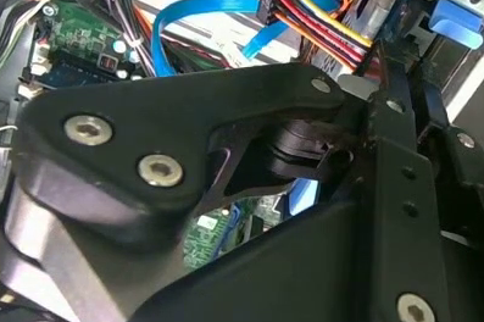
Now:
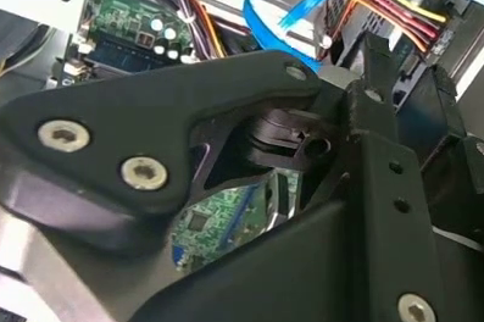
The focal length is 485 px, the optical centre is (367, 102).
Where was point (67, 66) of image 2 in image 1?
[22, 88]
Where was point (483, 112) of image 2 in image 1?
hidden
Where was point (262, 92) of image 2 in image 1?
on the gripper
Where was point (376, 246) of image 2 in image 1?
on the gripper
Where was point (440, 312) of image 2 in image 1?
on the gripper
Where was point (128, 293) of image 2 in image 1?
on the gripper
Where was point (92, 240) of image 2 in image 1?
on the gripper
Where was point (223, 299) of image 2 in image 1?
on the gripper
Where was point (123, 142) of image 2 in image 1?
on the gripper
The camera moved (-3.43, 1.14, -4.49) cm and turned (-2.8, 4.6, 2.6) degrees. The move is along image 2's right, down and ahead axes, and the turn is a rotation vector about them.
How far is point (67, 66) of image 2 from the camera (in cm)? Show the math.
Same point in image 1: (22, 88)
Lens distortion: too large to triangulate
Estimated depth ≈ 31.6 cm
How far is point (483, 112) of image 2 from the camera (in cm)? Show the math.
Same point in image 1: hidden, so can't triangulate
Estimated depth ≈ 30.3 cm
